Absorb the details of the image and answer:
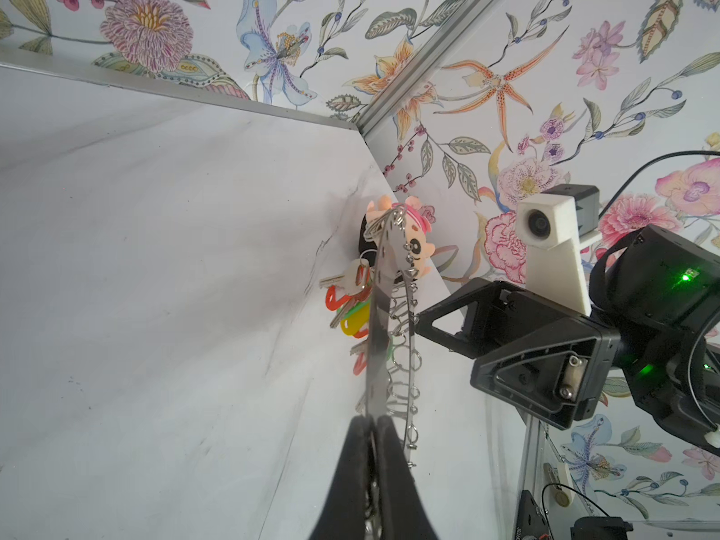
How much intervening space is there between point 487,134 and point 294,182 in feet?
1.39

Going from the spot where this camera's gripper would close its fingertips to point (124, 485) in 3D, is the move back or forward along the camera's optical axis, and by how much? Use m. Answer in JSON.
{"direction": "forward", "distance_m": 0.112}

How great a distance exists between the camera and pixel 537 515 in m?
0.50

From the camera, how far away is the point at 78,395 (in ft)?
0.69

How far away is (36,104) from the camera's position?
0.875ft

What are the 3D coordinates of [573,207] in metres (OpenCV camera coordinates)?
(0.142, -0.039, 0.195)

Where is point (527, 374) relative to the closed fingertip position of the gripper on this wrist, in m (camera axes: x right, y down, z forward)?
(0.110, 0.017, 0.107)

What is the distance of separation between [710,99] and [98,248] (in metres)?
0.80

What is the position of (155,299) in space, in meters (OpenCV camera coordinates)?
(-0.173, 0.022, 0.265)

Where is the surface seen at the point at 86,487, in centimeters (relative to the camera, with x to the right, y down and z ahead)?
(-16.8, 12.5, 19.7)

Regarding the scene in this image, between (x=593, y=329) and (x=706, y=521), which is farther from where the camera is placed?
(x=706, y=521)

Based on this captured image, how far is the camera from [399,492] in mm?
66

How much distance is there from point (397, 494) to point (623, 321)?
27.8cm

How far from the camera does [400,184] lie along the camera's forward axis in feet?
2.45

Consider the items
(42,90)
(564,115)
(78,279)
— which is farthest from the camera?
(564,115)

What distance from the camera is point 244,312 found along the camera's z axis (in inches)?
12.38

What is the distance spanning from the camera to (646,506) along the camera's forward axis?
61.6cm

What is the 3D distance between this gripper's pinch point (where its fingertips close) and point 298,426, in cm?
23.6

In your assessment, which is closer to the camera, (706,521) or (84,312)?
(84,312)

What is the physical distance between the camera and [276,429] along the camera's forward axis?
28.8 centimetres

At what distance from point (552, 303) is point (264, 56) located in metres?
0.50

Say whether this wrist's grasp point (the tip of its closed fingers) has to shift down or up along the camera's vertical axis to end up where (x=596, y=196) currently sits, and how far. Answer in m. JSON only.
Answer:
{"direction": "up", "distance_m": 0.096}

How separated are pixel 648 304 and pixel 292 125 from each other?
512mm

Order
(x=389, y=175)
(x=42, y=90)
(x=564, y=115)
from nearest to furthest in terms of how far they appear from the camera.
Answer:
(x=42, y=90) < (x=564, y=115) < (x=389, y=175)

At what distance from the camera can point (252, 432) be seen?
0.894ft

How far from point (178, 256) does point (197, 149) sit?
5.47 inches

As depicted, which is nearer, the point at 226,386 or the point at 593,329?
the point at 593,329
